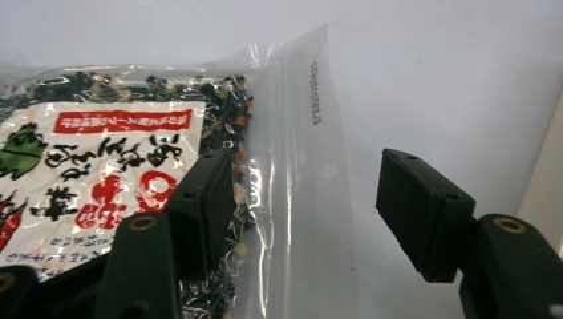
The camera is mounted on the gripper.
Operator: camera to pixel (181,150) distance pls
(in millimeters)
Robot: 149
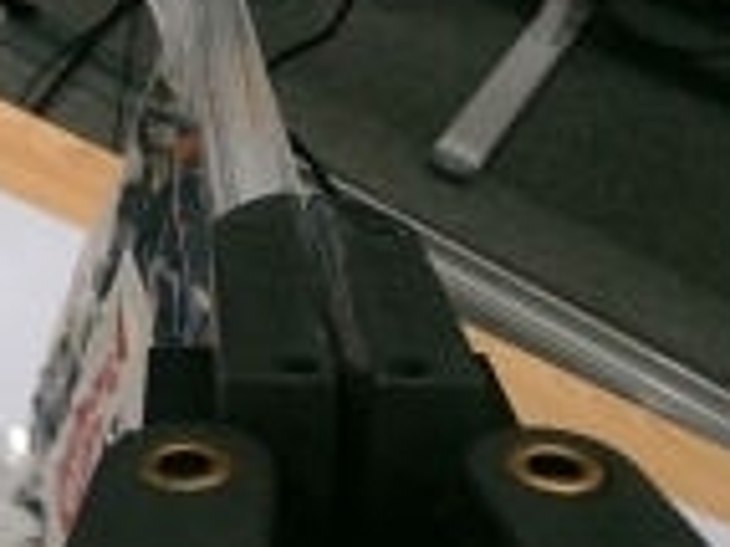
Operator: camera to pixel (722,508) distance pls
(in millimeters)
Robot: 522
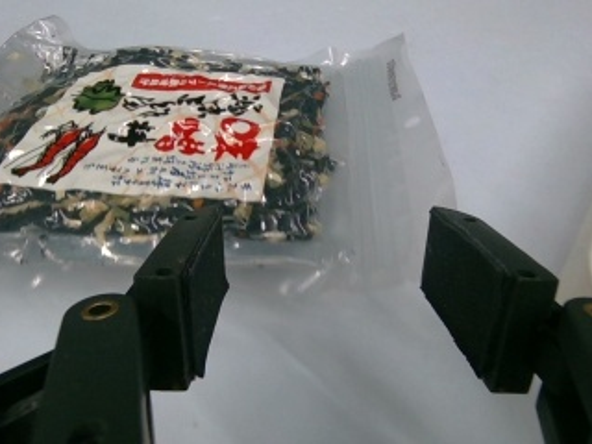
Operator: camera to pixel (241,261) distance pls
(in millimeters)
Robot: 154
